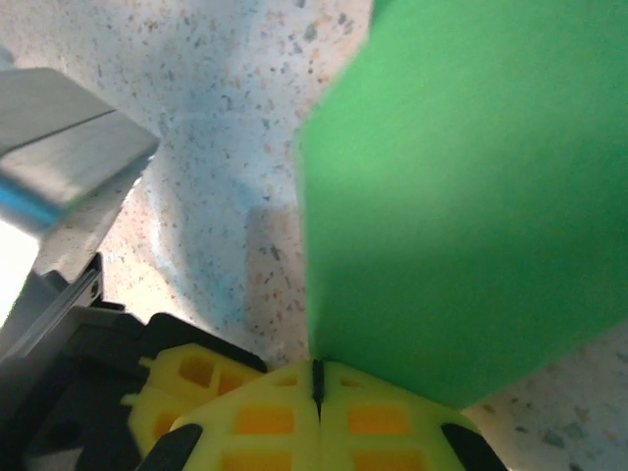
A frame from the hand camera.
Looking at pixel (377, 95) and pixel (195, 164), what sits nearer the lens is pixel (377, 95).
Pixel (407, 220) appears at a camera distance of 63 millimetres.
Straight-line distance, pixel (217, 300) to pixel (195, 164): 53 millimetres.
